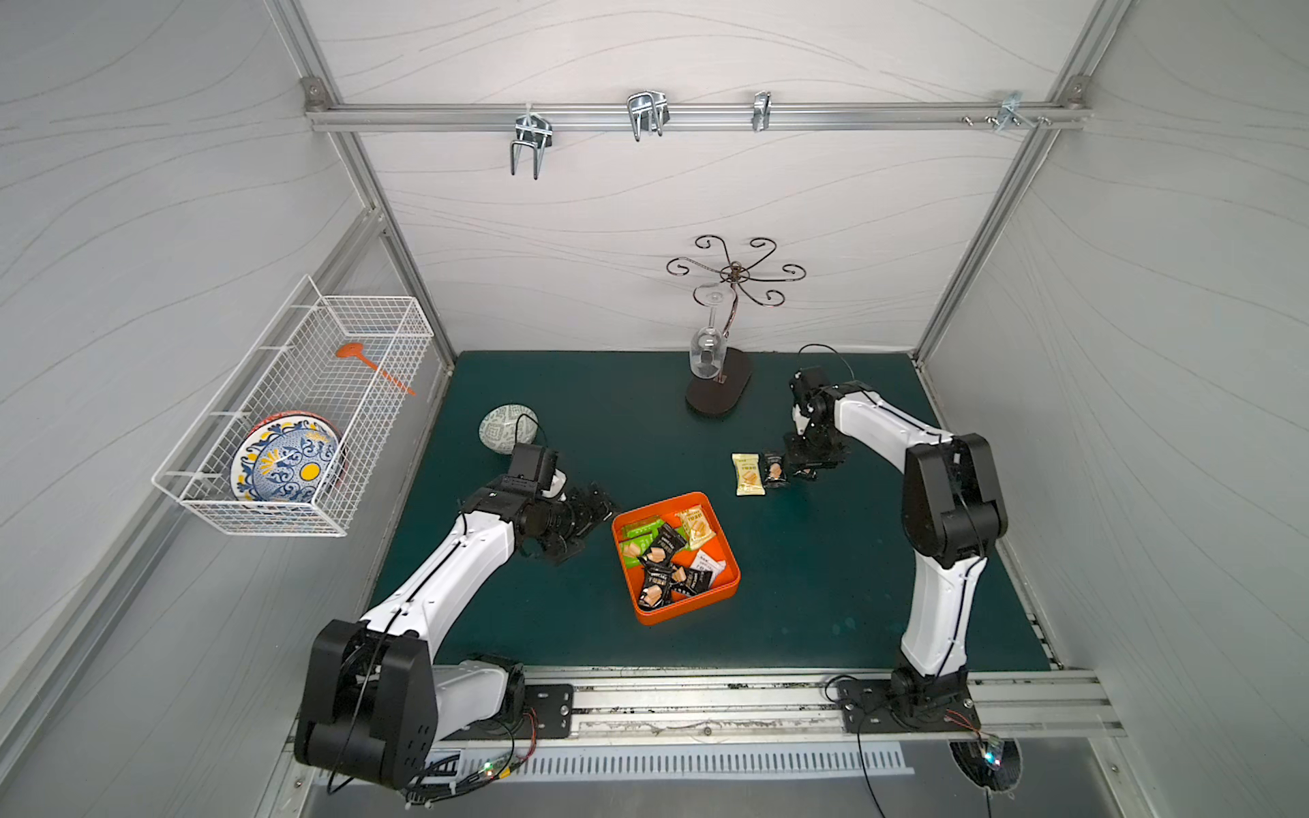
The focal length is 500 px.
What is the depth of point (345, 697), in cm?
43.1
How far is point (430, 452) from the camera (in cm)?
105.8
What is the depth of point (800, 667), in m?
0.797
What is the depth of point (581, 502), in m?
0.763
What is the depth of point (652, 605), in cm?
81.8
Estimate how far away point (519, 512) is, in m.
0.604
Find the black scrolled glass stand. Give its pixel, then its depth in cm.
(714, 396), 115.3 cm
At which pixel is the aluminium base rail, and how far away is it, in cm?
(612, 710), 76.1 cm
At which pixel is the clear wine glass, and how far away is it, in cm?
(709, 348), 96.6 cm
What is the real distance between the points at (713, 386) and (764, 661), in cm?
57.9
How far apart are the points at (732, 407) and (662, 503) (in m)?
0.309
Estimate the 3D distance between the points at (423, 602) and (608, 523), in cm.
34.6
